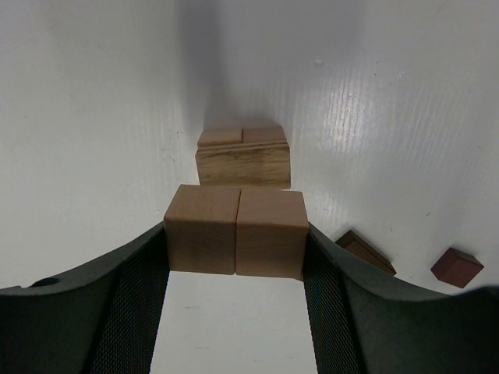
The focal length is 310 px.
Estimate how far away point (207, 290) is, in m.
0.30
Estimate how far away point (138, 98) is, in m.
0.22
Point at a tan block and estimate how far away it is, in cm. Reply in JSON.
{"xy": [201, 213], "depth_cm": 12.6}
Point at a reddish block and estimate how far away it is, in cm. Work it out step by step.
Position in the image: (456, 268)
Edge pixels: (442, 254), (469, 281)
Size in the image = sqrt((469 - 442)^2 + (281 - 254)^2) = 38 px
True size: about 3.5 cm
Depth = focal length * true size / size in the image = 310 * 3.5 / 38 = 28.6 cm
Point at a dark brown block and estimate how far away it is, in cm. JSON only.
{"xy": [351, 241], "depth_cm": 26.0}
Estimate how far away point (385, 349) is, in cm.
5.8
